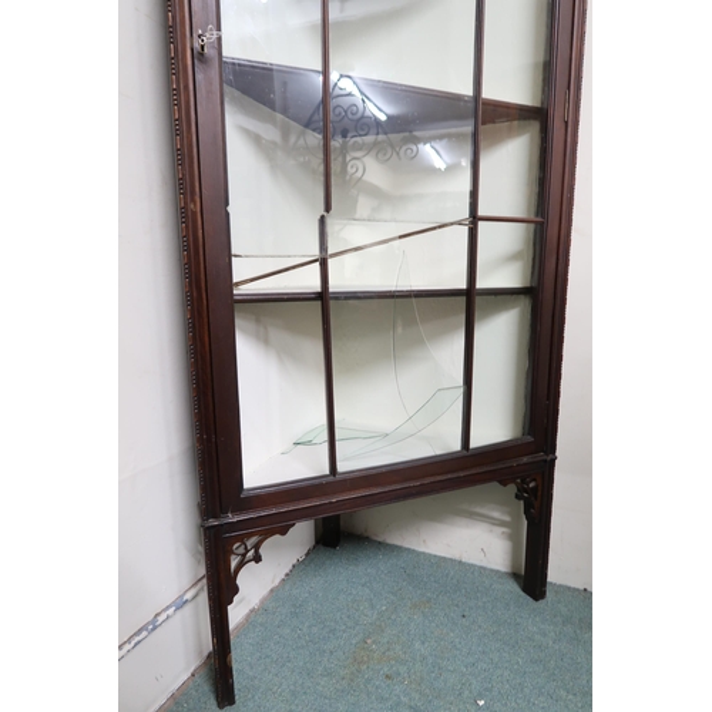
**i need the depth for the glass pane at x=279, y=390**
approx. 36.1 inches

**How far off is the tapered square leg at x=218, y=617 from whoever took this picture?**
approx. 29.8 inches

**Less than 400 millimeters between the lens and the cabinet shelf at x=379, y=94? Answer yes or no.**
no

